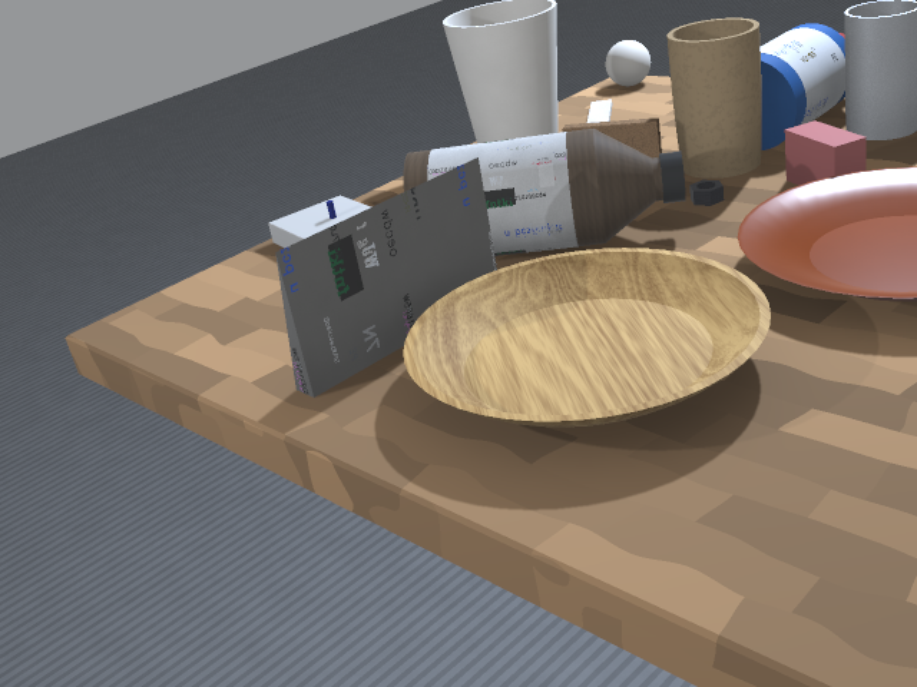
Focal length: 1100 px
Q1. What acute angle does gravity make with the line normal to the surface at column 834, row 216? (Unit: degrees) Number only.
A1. 25

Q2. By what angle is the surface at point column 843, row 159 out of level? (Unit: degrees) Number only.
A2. 90

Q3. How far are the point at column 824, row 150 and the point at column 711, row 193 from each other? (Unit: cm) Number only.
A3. 7.2

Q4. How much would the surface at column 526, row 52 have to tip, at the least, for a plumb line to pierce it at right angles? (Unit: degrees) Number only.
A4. 84

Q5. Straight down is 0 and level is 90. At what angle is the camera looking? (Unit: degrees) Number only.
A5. 63

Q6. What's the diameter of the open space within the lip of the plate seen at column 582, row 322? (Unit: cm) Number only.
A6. 16.9

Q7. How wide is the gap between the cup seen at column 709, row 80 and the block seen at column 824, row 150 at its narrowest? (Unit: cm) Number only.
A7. 3.0

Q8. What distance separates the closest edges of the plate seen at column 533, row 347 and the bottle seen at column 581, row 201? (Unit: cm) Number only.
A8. 3.5

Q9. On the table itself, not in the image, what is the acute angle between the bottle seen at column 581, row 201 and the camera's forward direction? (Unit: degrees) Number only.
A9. 79

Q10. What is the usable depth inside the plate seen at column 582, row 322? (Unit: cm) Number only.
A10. 1.8

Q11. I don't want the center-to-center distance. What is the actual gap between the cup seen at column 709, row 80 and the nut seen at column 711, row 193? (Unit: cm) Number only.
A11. 2.8

